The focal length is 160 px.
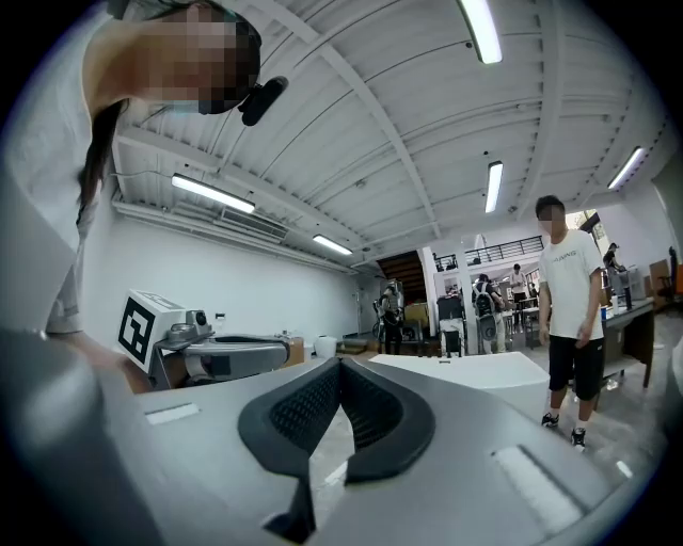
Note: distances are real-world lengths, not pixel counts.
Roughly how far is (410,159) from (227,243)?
326.9cm

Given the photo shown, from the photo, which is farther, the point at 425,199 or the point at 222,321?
the point at 222,321

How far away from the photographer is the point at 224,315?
2503mm

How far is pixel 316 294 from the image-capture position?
429.5 centimetres

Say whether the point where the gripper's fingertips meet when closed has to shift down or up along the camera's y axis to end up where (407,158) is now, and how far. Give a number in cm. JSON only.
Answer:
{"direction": "up", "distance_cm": 138.7}

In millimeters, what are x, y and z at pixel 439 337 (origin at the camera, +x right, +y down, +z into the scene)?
(2190, 1361, 3203)

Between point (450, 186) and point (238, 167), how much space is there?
2.963 m

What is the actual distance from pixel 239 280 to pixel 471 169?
4253mm

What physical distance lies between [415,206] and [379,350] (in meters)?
3.115

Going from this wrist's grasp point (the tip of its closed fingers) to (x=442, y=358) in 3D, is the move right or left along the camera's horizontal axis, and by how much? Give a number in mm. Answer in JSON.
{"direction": "right", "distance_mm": 972}

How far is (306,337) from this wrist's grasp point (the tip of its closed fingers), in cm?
403.2

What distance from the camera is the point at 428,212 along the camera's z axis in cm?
249.2

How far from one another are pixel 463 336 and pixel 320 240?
10.596 ft

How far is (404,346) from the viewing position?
3.296m

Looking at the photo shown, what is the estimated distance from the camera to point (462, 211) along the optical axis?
2.600 metres

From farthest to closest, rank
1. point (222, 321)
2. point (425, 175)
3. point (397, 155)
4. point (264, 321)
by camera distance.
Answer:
point (264, 321)
point (222, 321)
point (425, 175)
point (397, 155)

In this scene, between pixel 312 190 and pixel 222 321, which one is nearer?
pixel 312 190

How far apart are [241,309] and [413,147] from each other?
367.5cm

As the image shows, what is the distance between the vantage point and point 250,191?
6.506 feet

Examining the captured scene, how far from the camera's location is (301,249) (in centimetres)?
405.7

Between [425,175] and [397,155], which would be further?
[425,175]

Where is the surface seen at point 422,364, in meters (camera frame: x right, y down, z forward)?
(0.718, 0.780, 1.261)

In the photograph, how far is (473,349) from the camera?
8.364ft

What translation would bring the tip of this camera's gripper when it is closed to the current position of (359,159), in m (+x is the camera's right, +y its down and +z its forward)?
(0.212, -1.451, 1.561)

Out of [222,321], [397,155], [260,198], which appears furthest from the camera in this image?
[222,321]

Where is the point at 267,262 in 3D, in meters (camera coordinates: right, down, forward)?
(-1.639, -0.314, 3.375)

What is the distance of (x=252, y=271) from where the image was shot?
3.084 meters
